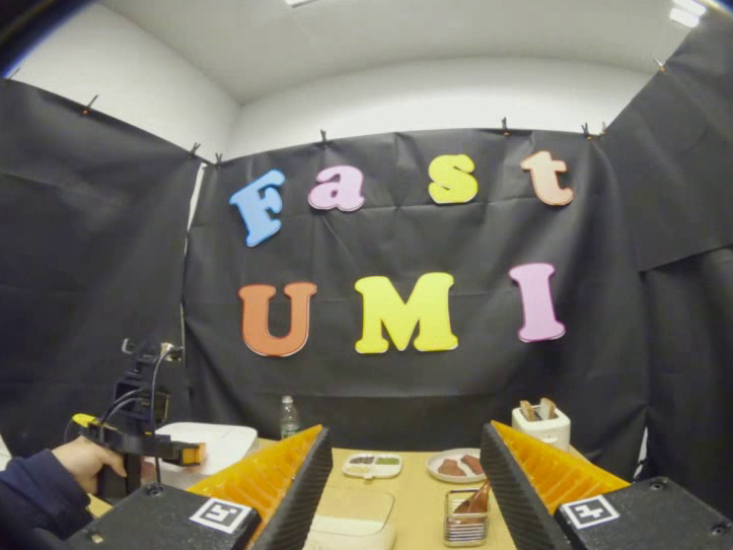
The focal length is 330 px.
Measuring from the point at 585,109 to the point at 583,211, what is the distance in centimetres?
119.5

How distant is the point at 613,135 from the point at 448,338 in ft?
4.329

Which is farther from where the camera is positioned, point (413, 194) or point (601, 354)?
point (413, 194)

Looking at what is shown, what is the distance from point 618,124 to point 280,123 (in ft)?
6.706

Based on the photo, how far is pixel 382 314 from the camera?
1.137 m

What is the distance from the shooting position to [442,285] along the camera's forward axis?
1.123 meters

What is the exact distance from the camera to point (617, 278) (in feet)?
3.092

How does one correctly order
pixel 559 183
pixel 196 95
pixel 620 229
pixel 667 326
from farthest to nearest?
pixel 196 95
pixel 559 183
pixel 620 229
pixel 667 326

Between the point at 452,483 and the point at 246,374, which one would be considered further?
the point at 246,374

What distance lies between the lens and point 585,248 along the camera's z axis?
40.33 inches

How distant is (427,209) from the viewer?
1.225 m

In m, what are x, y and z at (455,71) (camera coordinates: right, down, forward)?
(0.591, -1.732, 1.890)

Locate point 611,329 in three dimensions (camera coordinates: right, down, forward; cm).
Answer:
(86.2, 20.1, 89.4)

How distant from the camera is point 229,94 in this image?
2140mm

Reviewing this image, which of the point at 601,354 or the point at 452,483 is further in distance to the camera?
the point at 601,354

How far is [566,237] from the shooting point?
104.9 centimetres

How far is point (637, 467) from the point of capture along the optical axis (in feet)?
2.241

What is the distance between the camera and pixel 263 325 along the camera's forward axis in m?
1.153

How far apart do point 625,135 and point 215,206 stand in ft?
6.065

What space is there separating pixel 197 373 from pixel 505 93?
2445mm

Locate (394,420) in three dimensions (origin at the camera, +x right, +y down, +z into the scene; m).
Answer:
(0.086, 0.551, 0.988)

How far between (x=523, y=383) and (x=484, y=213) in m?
0.728

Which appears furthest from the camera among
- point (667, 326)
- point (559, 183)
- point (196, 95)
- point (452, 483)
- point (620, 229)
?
point (196, 95)
